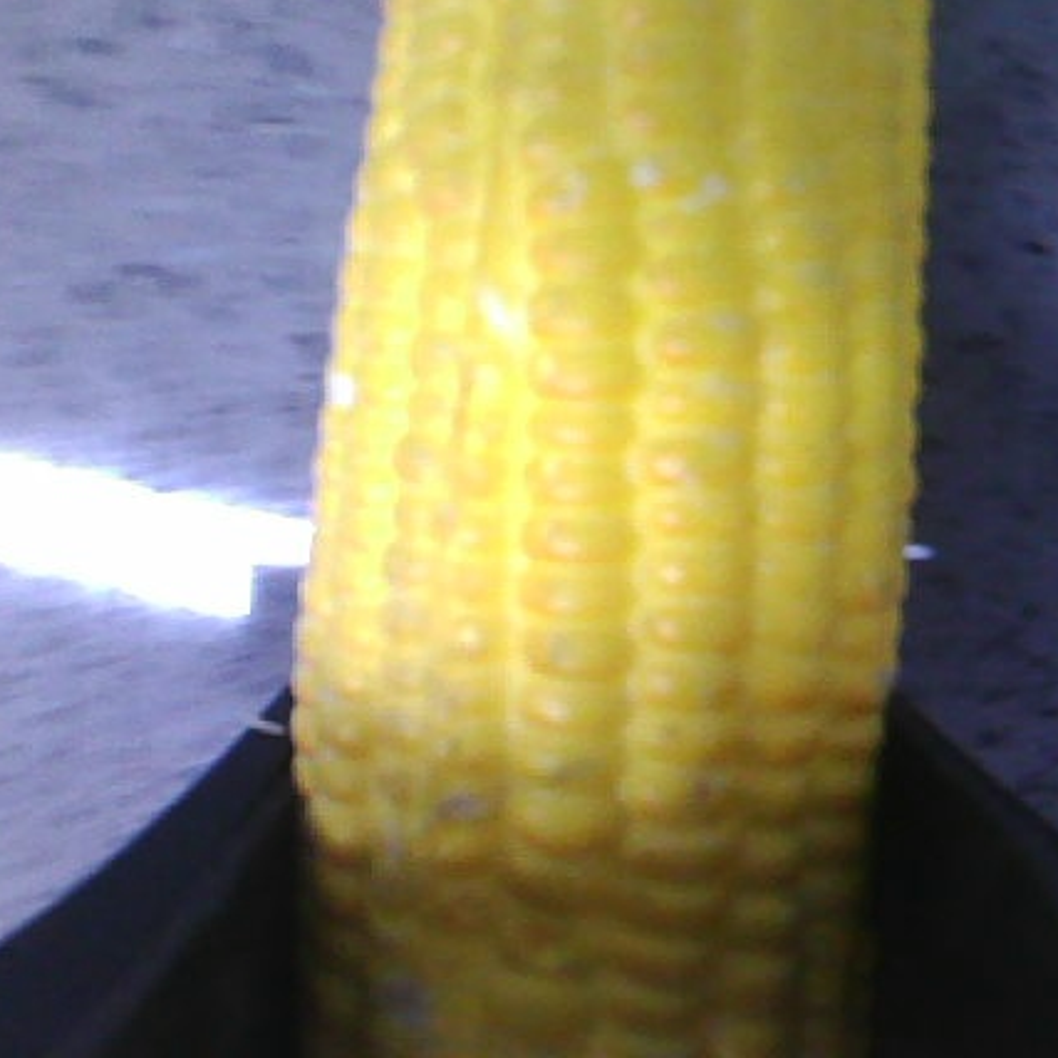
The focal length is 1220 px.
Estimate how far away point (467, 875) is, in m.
0.082
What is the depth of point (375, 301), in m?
0.090
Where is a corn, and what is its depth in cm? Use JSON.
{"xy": [598, 630], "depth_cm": 8.0}
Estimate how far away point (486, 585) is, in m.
0.082
